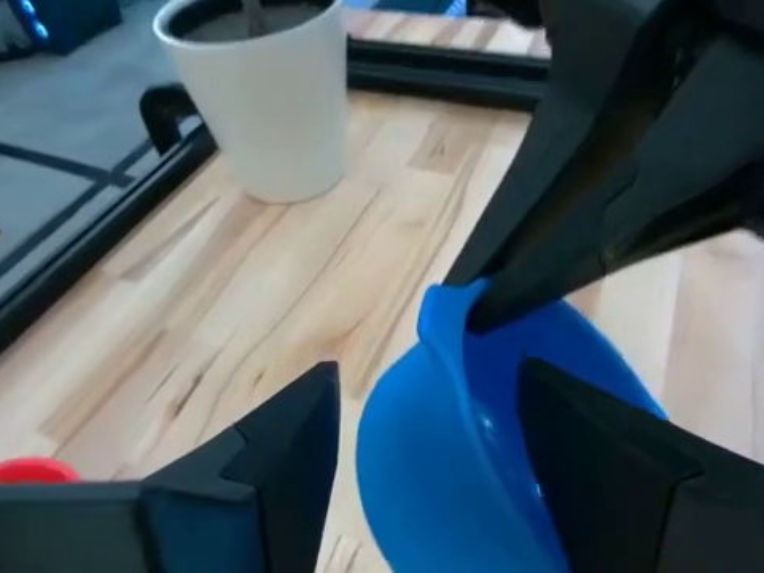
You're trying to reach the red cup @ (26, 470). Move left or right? Left.
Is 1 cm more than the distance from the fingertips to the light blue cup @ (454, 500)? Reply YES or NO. NO.
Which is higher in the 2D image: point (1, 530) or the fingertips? The fingertips.
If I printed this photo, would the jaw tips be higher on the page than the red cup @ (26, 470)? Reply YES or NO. YES.
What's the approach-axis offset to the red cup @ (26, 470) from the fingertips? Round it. 10 cm.
